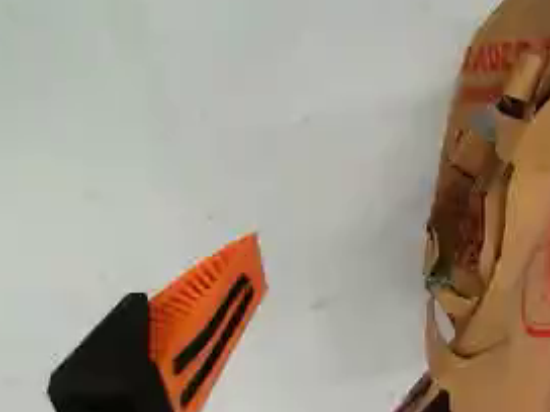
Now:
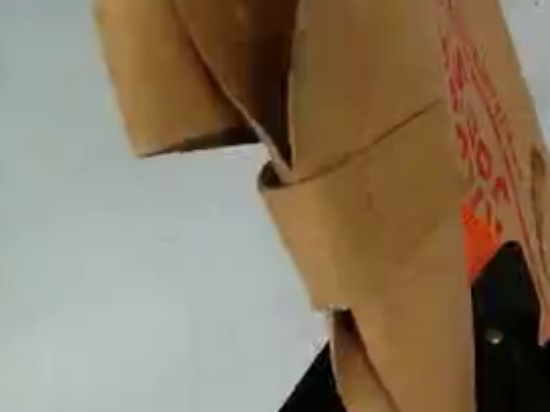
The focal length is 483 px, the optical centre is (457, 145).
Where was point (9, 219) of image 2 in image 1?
out of view
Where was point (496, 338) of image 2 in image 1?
moved
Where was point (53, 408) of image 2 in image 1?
out of view
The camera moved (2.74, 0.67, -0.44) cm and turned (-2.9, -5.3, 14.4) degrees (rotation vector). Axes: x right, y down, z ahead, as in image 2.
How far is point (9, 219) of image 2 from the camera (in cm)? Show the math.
Match in image 1: out of view, so can't triangulate
Depth by eye ≈ 59.8 cm
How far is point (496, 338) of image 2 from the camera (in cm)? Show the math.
Match in image 1: it moved, so can't triangulate
Depth by eye ≈ 12.8 cm
